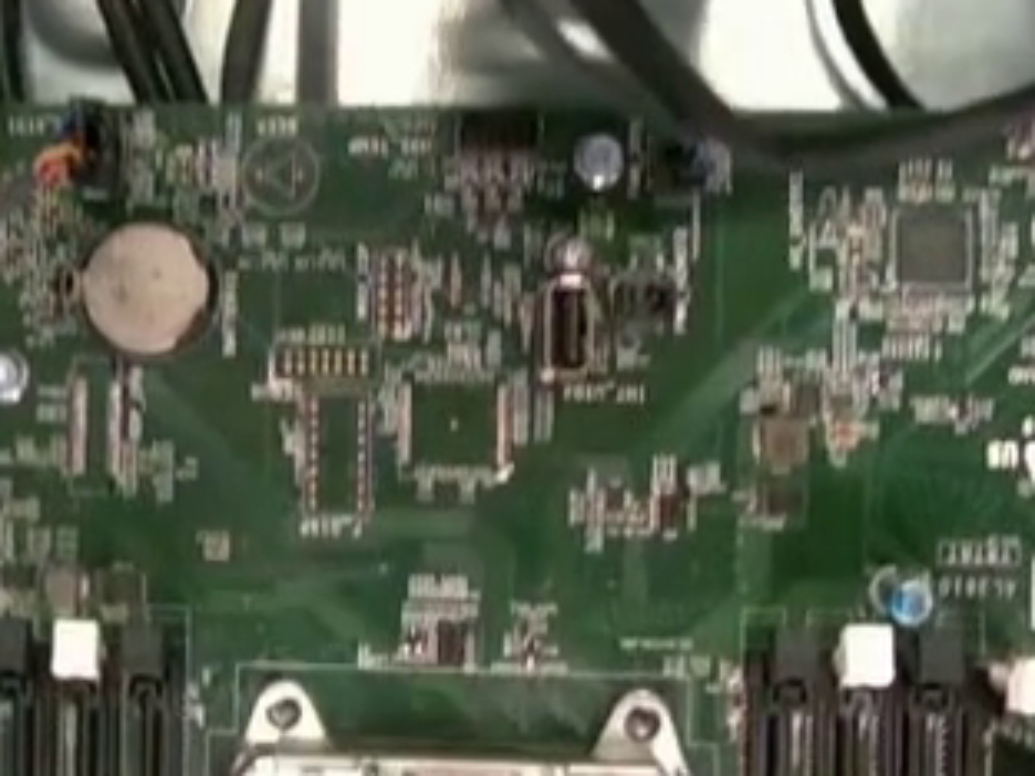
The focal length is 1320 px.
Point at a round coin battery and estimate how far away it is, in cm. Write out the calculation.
Location: (144, 283)
Endpoints: (99, 334), (195, 238)
Apparent size = sqrt((195 - 99)^2 + (334 - 238)^2) = 136 px
Actual size ≈ 2.1 cm
Depth = focal length * actual size / apparent size = 1320 * 2.1 / 136 = 20.4 cm
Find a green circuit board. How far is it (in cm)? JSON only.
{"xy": [426, 376], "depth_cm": 20.8}
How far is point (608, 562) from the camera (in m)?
0.206
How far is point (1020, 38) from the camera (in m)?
0.217
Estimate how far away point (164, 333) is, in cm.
20.5
